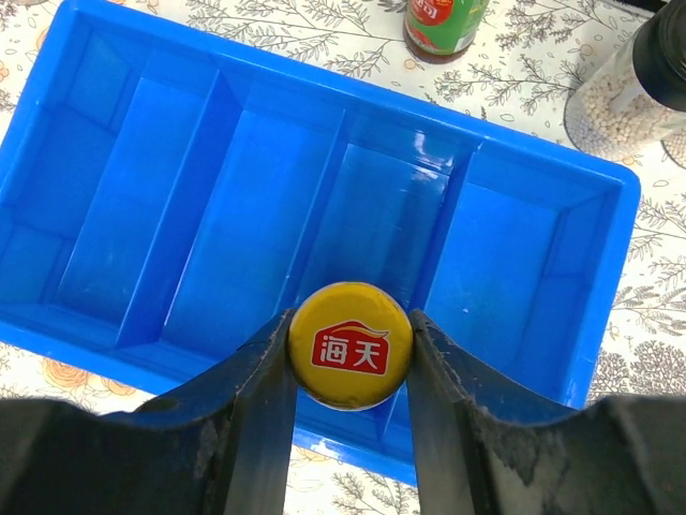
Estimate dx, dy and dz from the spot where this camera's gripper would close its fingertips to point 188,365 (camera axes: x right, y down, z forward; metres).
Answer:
(-0.099, 0.047, 0.139)

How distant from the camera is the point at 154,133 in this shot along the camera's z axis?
34.5cm

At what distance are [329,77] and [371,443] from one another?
0.662 ft

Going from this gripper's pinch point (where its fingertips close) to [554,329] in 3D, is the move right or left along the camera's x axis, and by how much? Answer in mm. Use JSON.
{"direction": "right", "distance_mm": 124}

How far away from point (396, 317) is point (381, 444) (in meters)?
0.159

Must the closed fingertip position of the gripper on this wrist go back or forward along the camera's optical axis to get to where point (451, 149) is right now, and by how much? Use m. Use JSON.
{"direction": "forward", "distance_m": 0.134}

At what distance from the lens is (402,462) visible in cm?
23.7

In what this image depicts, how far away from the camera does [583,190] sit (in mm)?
277

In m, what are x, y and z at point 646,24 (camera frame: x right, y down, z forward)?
(0.168, -0.129, 0.251)

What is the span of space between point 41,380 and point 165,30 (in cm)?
25.4

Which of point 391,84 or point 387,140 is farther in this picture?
point 391,84

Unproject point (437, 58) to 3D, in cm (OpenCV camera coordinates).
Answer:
(7.0, -14.6, 33.9)

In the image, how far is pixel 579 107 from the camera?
32.0 cm

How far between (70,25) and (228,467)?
11.65 inches

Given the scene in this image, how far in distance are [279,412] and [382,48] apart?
31.7cm

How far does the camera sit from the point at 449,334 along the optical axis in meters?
0.325

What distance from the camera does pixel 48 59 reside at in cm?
26.7

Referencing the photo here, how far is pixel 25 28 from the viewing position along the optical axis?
36.1cm

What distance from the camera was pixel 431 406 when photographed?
0.091 metres

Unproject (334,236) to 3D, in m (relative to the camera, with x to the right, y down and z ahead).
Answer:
(-0.006, -0.015, 0.334)

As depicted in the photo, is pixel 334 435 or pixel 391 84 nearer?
pixel 334 435

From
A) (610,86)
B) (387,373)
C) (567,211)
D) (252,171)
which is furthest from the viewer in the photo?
(252,171)

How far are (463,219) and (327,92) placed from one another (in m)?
0.135

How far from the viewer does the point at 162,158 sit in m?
0.344

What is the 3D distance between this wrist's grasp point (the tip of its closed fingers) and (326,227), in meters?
0.191

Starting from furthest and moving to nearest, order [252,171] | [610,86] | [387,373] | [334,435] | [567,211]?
[252,171] → [567,211] → [610,86] → [334,435] → [387,373]
